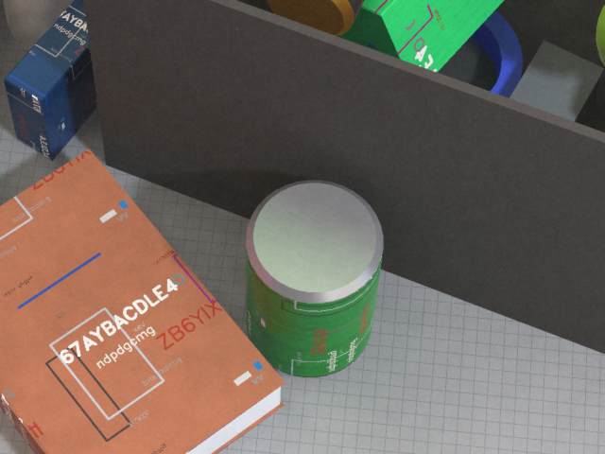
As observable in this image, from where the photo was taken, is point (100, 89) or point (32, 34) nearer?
point (100, 89)

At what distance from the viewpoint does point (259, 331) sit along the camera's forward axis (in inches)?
41.90

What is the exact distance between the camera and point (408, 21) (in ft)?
3.459

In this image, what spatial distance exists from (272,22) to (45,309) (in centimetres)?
23.6

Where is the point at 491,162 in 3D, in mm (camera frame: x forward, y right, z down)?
(972, 97, -33)

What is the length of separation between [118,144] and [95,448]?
19.3 cm

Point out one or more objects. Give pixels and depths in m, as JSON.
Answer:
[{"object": "can", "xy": [312, 277], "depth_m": 1.000}]

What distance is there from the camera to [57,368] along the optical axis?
1.054 m

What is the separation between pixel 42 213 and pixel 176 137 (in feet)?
0.298

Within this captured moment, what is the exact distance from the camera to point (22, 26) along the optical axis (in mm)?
1168

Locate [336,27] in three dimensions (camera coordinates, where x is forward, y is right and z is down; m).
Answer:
(1.029, 0.018, -0.108)

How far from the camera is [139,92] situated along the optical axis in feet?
3.471

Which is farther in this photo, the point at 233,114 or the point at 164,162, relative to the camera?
the point at 164,162

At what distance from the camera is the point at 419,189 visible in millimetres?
1026

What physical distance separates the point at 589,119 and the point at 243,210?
22.5cm

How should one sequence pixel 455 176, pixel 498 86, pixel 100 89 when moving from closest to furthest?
pixel 455 176 < pixel 100 89 < pixel 498 86

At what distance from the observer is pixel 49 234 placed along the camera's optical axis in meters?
1.092

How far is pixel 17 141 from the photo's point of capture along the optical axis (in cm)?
116.0
